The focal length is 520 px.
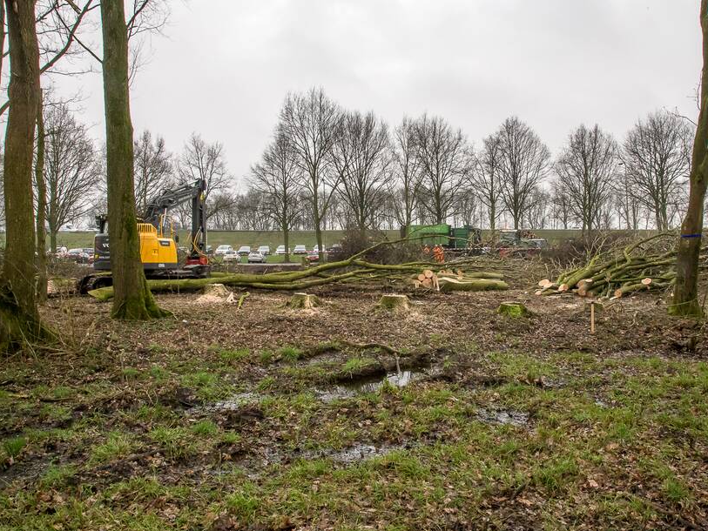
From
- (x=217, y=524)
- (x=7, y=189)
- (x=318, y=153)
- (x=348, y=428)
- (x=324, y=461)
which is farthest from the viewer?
(x=318, y=153)

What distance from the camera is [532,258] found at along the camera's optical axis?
22.7 metres

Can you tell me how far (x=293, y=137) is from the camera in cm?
3465

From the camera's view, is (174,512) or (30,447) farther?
(30,447)

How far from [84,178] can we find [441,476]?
86.7 feet

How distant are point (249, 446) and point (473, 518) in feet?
6.89

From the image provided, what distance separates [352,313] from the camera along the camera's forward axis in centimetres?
1195

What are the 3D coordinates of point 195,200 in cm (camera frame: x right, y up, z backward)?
(-539, 223, -1822)

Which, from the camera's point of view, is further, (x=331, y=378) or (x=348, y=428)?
(x=331, y=378)

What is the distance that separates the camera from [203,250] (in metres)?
18.6

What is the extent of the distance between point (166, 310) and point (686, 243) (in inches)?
391

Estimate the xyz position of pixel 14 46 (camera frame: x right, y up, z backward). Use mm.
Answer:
(-4891, 3172, -7831)

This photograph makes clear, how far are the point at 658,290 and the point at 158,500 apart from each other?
13631 millimetres

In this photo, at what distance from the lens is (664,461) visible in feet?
13.1

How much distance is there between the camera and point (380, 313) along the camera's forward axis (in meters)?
11.8

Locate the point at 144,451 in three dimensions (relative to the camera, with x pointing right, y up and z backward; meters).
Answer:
(-1.74, -1.55, -4.53)

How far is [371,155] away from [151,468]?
32.7 metres

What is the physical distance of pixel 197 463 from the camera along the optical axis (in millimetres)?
4343

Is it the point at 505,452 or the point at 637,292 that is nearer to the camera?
the point at 505,452

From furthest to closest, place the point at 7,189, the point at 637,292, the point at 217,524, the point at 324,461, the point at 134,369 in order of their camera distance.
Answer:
1. the point at 637,292
2. the point at 7,189
3. the point at 134,369
4. the point at 324,461
5. the point at 217,524

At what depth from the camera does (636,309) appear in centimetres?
1088

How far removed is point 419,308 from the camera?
41.5ft

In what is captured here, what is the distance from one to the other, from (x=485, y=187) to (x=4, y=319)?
34.5 metres
